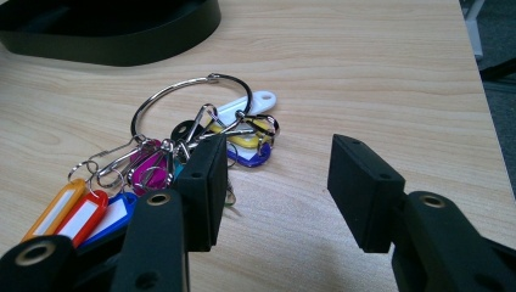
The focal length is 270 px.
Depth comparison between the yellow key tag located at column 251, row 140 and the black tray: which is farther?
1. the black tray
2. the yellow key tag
1.

